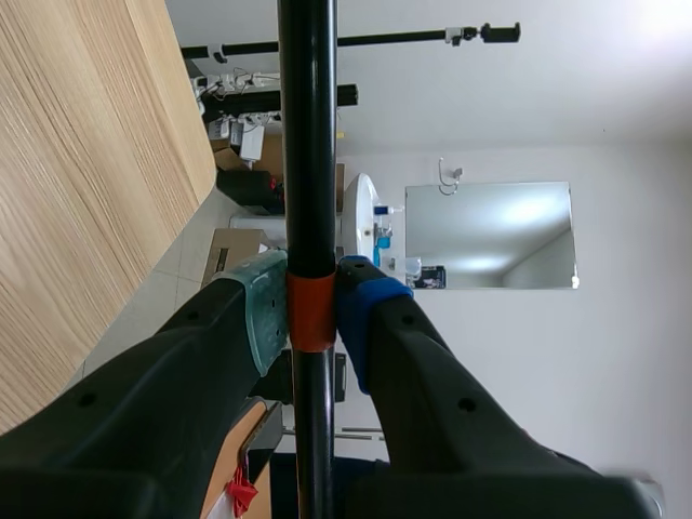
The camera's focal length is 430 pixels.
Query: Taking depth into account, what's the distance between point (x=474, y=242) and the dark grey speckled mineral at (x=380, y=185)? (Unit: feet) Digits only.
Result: No dark grey speckled mineral in view.
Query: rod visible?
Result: Yes.
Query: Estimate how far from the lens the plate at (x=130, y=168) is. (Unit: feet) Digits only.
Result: Not in frame.
